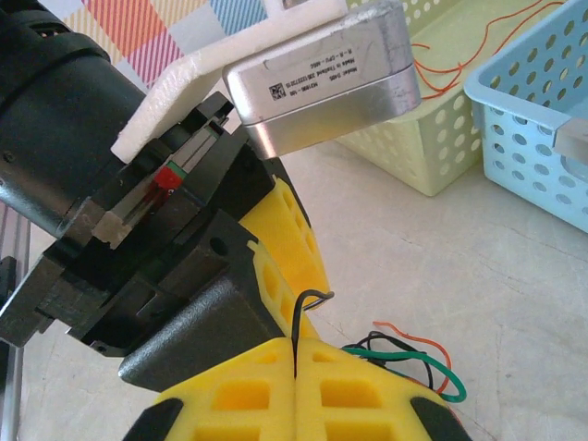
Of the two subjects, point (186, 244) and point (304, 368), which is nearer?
point (304, 368)

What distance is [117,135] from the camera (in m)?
0.104

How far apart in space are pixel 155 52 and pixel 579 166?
641 millimetres

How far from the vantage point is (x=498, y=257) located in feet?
0.742

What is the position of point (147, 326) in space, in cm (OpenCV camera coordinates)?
(-4.4, 3.2, 10.8)

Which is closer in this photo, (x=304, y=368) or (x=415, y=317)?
(x=304, y=368)

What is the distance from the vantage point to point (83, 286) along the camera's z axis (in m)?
0.089

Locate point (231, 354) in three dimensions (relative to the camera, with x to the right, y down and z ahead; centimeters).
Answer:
(-1.8, 3.8, 10.3)

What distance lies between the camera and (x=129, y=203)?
90 mm

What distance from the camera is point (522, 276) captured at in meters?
0.213

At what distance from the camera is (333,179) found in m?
0.328

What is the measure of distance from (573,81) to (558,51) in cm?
3.6

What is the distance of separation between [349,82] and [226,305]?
63 millimetres

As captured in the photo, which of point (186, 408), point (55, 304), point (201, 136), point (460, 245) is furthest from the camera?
point (460, 245)

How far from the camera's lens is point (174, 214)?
0.320 feet

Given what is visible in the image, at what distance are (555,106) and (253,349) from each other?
28.5 centimetres

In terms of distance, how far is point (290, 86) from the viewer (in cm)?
8.7

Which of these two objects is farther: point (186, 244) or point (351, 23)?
point (186, 244)

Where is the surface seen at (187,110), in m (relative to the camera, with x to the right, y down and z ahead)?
(-0.032, -0.033, 0.109)

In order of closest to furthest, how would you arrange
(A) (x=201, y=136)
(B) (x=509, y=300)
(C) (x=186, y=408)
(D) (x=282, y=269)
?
(C) (x=186, y=408) < (A) (x=201, y=136) < (D) (x=282, y=269) < (B) (x=509, y=300)

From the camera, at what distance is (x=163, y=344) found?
10.4cm

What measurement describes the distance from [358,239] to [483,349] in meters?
0.111
